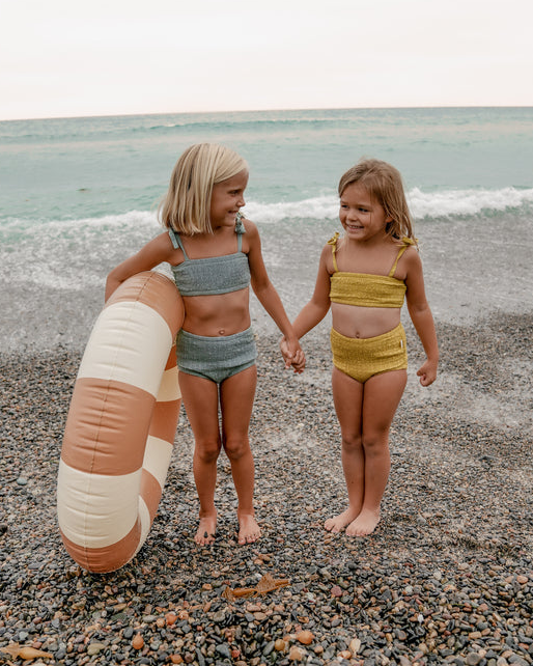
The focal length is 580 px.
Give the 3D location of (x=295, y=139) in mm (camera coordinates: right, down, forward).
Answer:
(1487, -10087, 30129)

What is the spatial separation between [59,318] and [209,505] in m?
4.83

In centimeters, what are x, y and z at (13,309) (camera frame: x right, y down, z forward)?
(-338, -31, 777)

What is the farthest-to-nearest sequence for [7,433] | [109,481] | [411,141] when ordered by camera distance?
[411,141]
[7,433]
[109,481]

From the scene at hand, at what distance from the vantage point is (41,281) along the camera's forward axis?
8958mm

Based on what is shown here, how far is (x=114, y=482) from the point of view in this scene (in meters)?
2.60

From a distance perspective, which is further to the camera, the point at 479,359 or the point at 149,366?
the point at 479,359

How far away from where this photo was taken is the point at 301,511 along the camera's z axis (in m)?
3.65

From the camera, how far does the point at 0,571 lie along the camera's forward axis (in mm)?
3044

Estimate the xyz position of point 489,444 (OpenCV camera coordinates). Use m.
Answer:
(1.74, 0.87, 4.49)

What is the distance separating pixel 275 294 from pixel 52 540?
6.19 feet

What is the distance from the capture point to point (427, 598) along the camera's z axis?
2.76 meters

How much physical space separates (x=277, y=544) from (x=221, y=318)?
1353mm

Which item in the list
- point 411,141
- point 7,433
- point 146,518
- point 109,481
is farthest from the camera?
point 411,141

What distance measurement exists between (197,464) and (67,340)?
4.04m

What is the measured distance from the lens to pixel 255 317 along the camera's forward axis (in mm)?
7426

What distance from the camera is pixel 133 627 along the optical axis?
263cm

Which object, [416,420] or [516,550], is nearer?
[516,550]

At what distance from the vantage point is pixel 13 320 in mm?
7397

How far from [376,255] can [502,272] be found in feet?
23.1

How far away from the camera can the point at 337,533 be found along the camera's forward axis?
11.1 ft

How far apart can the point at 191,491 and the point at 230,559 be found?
81 cm

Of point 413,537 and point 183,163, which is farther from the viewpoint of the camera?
point 413,537
